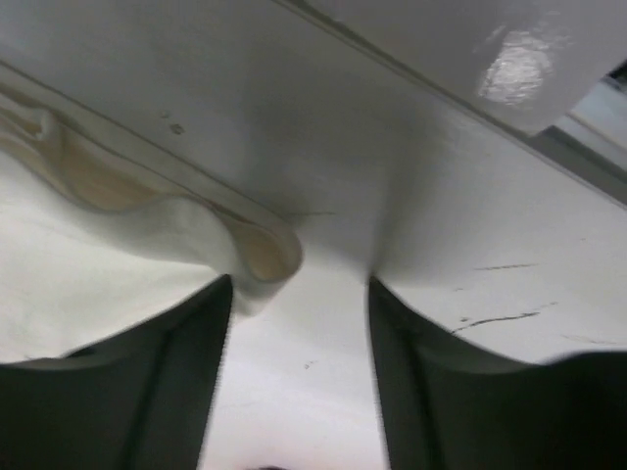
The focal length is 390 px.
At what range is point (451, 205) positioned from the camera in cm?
11.7

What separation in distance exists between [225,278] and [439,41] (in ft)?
0.323

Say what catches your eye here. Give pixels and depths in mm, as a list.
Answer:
- curled hem [186, 227]: 129 mm

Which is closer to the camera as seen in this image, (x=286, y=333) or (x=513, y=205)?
(x=513, y=205)

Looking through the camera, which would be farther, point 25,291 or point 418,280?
point 25,291

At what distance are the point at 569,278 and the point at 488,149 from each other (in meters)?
0.066

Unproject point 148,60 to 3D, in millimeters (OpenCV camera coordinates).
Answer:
(-41, -45, 96)

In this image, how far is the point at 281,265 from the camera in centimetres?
13.7

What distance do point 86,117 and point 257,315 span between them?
0.368 feet

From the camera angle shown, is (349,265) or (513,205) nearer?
(513,205)

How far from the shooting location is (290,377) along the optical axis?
0.788 feet

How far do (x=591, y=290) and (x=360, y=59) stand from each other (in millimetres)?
117

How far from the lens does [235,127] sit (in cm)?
10.7

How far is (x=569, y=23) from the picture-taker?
73mm

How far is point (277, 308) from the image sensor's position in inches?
7.03

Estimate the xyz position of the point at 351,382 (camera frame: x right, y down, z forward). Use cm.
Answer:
(2.3, 8.7, 23.1)

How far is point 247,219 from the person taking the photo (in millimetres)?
130

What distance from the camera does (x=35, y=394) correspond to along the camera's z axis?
0.154 ft
